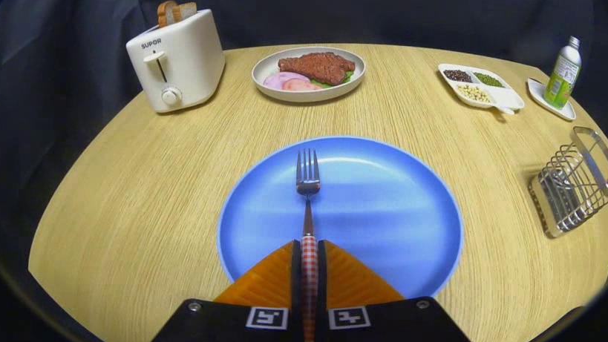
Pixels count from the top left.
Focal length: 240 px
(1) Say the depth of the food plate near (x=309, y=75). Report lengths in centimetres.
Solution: Around 39.0 centimetres.
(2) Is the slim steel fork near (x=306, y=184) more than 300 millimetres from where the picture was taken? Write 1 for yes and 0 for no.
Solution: 0
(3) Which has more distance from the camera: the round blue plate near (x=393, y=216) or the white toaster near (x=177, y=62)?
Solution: The white toaster.
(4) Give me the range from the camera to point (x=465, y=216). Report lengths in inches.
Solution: Around 7.9 inches.
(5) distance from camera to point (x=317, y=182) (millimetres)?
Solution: Around 216 millimetres.
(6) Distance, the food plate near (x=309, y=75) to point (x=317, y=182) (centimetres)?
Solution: Around 26.6 centimetres.
